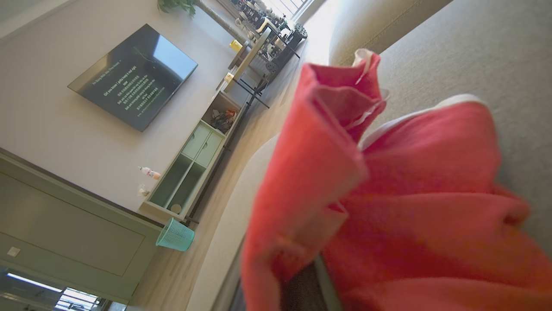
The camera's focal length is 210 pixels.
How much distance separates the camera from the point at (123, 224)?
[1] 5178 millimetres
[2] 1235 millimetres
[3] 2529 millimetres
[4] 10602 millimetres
3
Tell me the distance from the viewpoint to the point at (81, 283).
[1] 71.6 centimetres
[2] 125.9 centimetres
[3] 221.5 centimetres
3
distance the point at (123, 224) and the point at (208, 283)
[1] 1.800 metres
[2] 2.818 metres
2
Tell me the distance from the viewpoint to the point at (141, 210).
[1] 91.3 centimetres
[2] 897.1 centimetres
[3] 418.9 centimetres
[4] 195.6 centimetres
4
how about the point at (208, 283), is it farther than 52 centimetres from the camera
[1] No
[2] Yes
1
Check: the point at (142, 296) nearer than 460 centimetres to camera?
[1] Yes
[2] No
1
